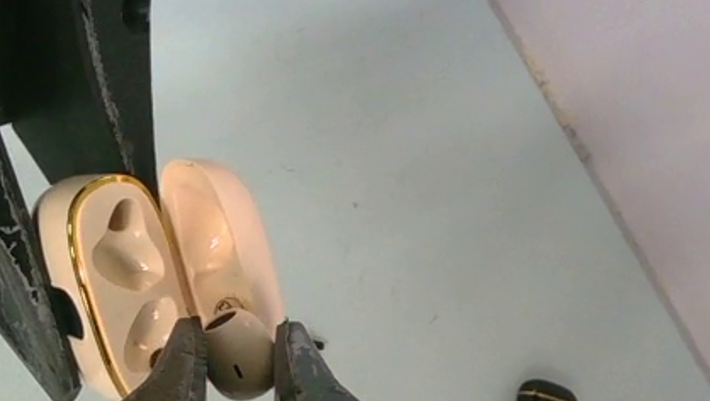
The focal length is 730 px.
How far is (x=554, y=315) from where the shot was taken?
0.63 m

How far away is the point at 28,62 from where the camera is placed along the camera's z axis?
0.17m

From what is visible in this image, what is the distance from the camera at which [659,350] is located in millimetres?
685

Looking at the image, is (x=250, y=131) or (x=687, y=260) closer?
(x=250, y=131)

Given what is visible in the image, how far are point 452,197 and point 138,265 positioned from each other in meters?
0.48

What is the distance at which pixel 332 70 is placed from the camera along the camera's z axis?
587 millimetres

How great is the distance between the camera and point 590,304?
0.66 meters

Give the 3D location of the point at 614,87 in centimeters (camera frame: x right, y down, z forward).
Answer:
(22.1, -9.7, 68.2)

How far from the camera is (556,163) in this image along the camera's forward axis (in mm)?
690

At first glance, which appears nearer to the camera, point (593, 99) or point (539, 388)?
point (539, 388)

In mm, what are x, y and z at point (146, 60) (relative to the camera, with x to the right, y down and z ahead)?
(-47, -31, 161)

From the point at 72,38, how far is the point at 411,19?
52.3cm

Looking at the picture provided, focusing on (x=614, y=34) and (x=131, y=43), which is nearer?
(x=131, y=43)

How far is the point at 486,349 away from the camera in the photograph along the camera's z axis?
579mm

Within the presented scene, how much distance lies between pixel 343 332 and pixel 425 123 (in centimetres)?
19.9

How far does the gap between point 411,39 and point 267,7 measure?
0.14m

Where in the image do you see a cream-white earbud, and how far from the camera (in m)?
[240,355], 0.137 m

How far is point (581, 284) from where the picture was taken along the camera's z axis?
65.8cm
